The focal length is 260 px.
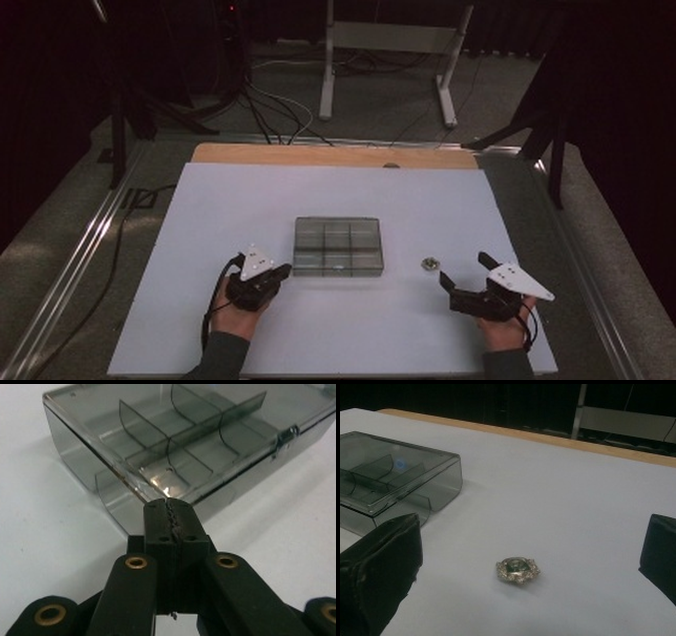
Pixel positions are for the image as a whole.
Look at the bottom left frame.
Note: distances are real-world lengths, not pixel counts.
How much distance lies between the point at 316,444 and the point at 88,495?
0.21m

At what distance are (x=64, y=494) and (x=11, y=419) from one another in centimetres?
10.4

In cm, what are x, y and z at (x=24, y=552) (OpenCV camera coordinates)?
(-8.4, 2.5, 14.5)

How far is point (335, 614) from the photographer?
6.2 centimetres

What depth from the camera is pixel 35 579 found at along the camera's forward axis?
13.7cm

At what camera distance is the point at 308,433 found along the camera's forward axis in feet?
0.62

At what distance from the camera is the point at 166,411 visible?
0.25 m

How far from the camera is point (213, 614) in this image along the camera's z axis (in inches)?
2.81

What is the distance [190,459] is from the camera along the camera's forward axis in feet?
0.70

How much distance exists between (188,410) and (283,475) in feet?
0.33

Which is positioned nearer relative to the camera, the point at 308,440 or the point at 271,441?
the point at 271,441

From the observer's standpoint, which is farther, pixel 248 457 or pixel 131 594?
pixel 248 457

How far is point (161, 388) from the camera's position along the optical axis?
23.0 cm

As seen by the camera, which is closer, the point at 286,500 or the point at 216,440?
the point at 286,500

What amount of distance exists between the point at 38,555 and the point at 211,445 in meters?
0.16

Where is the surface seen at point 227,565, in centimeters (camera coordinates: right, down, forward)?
(1.6, 1.5, 7.4)

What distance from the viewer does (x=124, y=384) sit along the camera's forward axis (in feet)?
0.65

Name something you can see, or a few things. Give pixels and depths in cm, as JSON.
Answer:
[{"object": "box", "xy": [187, 433], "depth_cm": 20.3}, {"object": "small metal latch", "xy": [286, 435], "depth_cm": 16.4}]
